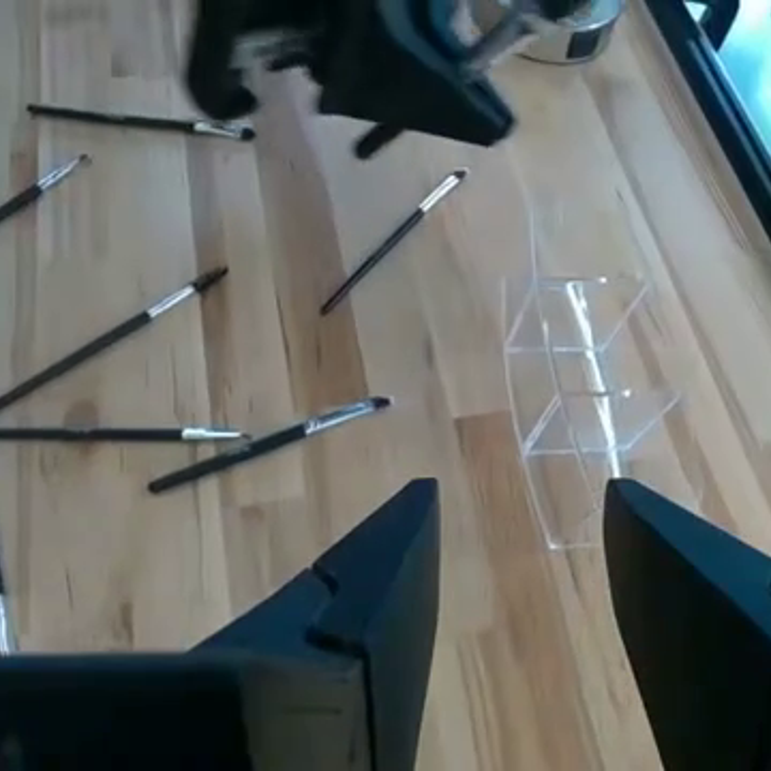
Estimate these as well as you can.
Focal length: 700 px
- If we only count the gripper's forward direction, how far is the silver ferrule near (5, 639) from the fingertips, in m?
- Around 0.154 m forward.
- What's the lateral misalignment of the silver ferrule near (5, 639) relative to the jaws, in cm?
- Roughly 21.9 cm left.
